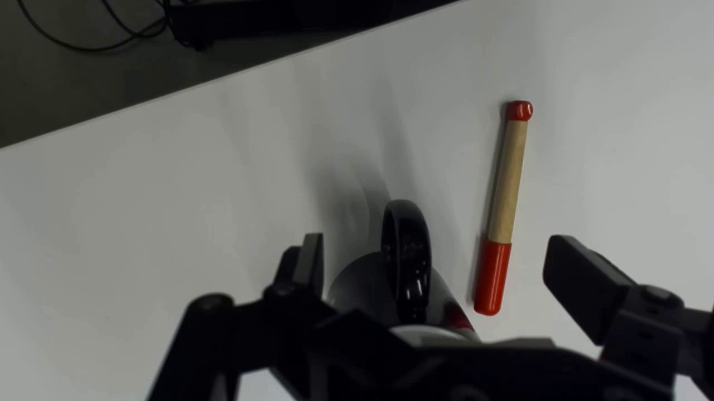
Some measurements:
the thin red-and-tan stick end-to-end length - 14.0 centimetres
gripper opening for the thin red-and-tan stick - 1.7 centimetres
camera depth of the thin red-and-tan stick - 26.3 centimetres
